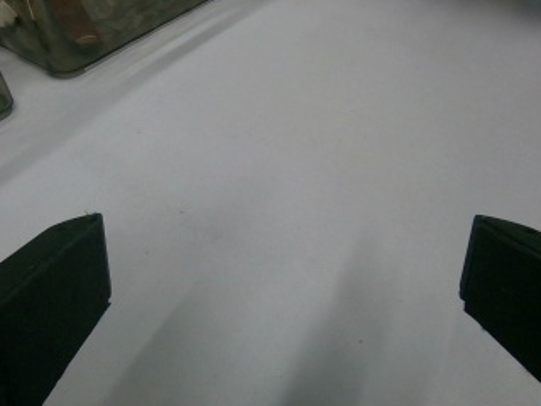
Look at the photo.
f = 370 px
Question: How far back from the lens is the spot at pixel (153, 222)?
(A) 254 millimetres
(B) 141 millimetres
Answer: (B)

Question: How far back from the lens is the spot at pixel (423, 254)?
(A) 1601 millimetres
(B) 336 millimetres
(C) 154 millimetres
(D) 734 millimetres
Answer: (C)

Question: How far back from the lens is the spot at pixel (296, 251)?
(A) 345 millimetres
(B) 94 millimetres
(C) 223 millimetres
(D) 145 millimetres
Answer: (D)

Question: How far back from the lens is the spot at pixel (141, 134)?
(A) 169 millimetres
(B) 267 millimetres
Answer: (A)

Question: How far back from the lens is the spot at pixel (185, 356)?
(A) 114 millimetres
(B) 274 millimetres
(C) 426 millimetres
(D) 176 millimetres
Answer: (A)

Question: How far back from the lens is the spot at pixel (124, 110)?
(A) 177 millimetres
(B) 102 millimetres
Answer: (A)

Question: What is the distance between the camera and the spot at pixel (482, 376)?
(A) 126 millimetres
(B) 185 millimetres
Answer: (A)

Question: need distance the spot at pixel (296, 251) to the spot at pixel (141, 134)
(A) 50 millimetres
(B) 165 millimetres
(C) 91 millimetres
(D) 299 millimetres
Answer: (C)

